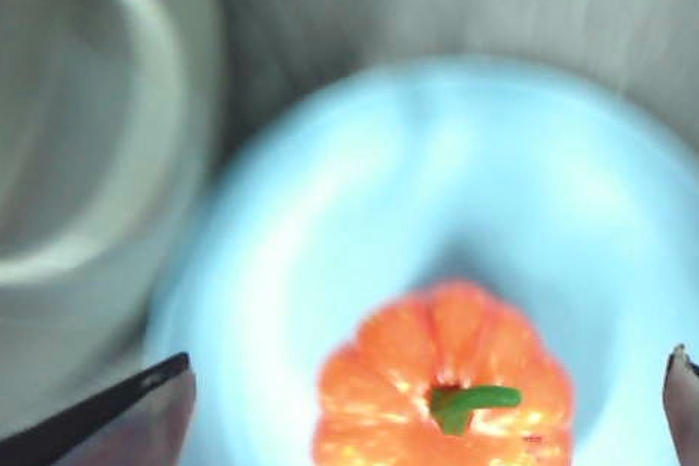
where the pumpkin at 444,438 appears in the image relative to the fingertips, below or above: Below.
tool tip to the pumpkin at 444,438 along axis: 0.036 m.
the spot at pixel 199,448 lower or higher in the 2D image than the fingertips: Lower.
